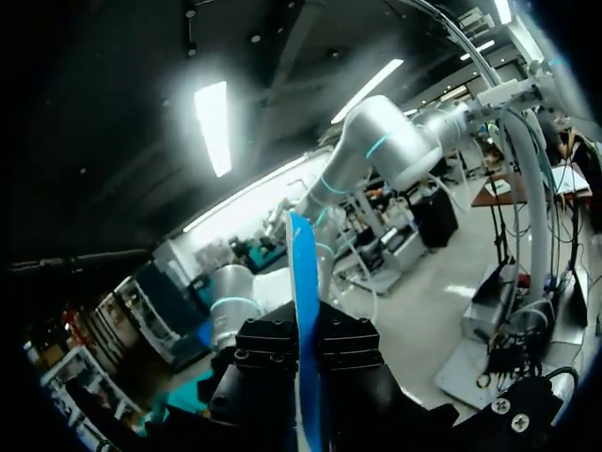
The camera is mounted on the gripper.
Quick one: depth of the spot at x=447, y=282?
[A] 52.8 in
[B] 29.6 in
A
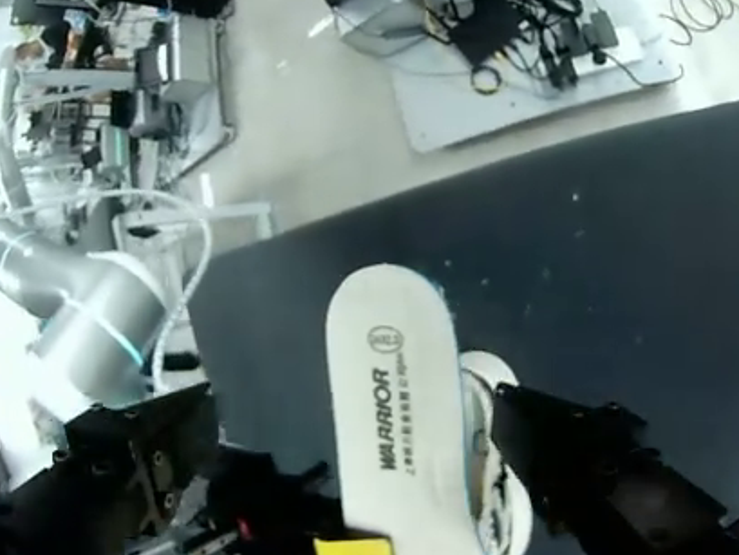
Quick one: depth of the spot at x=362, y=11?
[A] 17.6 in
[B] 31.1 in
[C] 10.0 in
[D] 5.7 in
B
